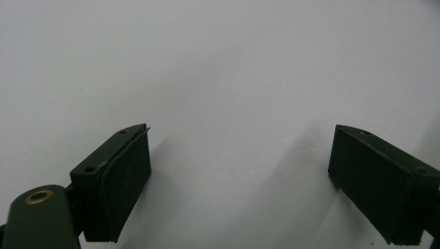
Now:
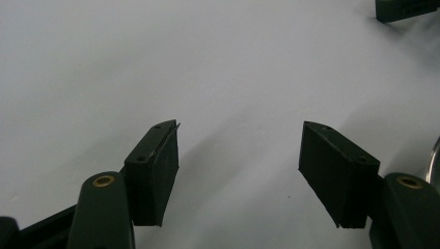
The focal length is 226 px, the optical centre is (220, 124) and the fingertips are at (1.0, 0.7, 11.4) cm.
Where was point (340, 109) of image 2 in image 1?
[418, 109]
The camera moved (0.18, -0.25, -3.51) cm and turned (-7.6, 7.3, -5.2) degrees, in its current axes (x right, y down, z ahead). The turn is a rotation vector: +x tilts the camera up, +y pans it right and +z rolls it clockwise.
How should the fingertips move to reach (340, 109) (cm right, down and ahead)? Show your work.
Match in image 1: (418, 109)
Lens distortion: small
Corrected for the turn = (418, 109) rotated by (7.6, -7.3, 5.2) degrees = (376, 97)
Shift in x = 376 - 340 = 36 px
Pixels from centre = 376 - 220 = 156 px
Depth = (focal length * move right - pixels from centre * move ahead) / shift = (226 * 0.18 - 156 * (-3.51)) / 36 = (40.68 - (-547.56)) / 36 = 588.24 / 36 = 16.3 cm
Right of the camera = (x - centre x) * depth / focal length = (340 - 220) * 16.3 / 226 = 8.7 cm
Down from the camera = (y - centre y) * depth / focal length = (109 - 124) * 16.3 / 226 = -1.1 cm
From the fingertips = (right, down, depth) - fingertips = (8.7, -1.1, 16.3) - (1.0, 0.7, 11.4) = (7.7, -1.8, 4.9) cm
Between the fingers? no
